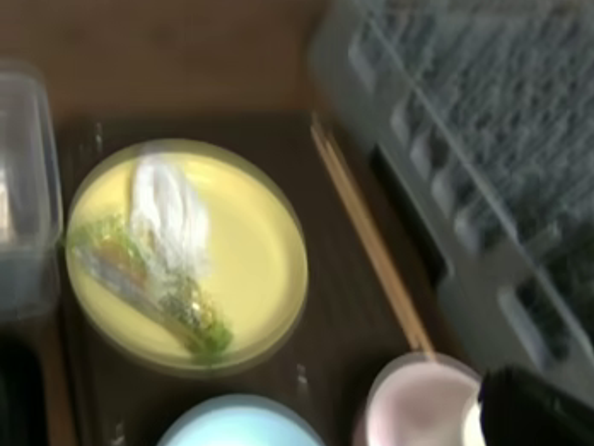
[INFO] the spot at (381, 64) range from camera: 21.0 inches
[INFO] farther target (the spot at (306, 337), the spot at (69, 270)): The spot at (306, 337)
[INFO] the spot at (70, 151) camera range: 17.4 inches
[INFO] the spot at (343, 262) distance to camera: 19.1 inches
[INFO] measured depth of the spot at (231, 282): 17.0 inches
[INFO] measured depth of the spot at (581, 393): 16.0 inches
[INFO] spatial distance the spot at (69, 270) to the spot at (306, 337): 7.2 inches
